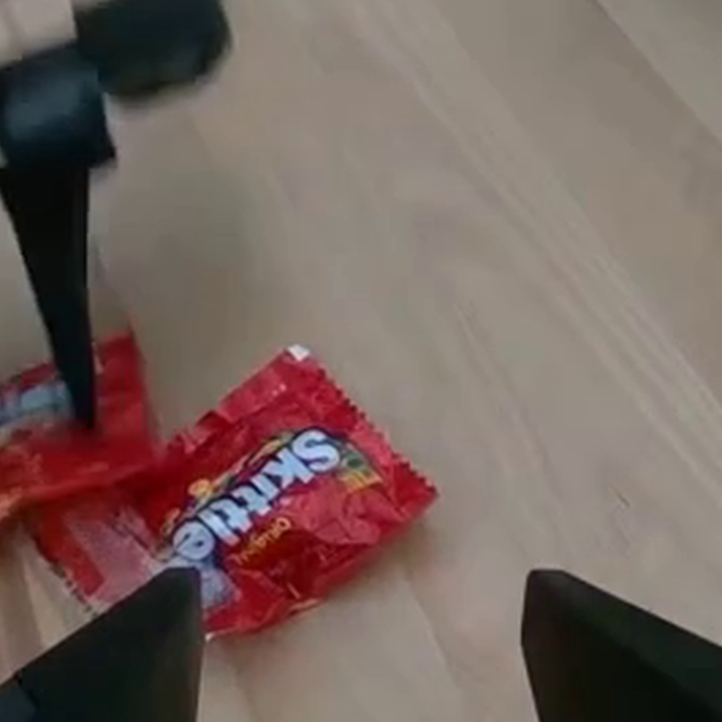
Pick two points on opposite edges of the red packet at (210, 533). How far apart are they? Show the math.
Real span ≈ 8.3 cm
Edges: (98, 606), (375, 429)
Apparent span = √((375 - 98)² + (606 - 429)²) = 329 px
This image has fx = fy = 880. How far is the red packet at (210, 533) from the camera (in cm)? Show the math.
Distance from the camera = focal length · real span / apparent span = 880 · 8.3 / 329 = 22.2 cm
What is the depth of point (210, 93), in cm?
30.8
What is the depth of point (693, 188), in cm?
25.9
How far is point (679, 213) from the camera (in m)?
0.256
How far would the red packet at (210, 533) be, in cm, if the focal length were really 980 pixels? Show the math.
Distance from the camera = focal length · real span / apparent span = 980 · 8.3 / 329 = 24.7 cm
